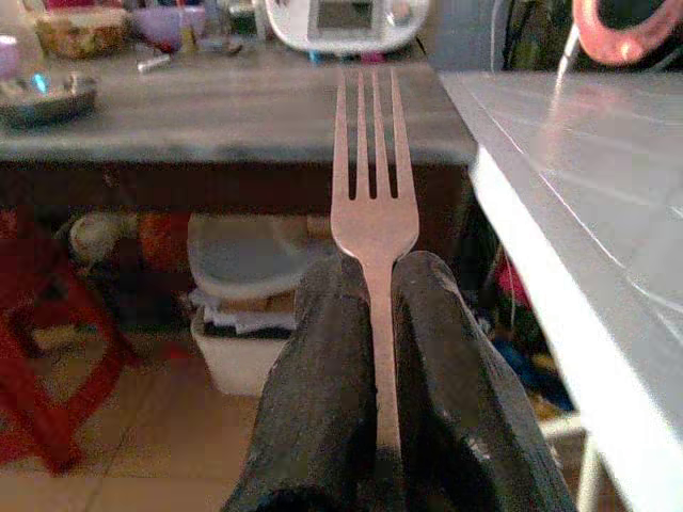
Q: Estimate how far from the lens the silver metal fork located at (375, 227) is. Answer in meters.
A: 0.111 m
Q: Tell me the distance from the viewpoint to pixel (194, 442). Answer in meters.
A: 0.879 m
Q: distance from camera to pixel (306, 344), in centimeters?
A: 6.7 cm
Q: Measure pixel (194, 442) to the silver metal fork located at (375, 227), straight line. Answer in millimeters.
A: 917 mm
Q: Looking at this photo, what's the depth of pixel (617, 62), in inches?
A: 23.8 in
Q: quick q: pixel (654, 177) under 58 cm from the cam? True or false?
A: true
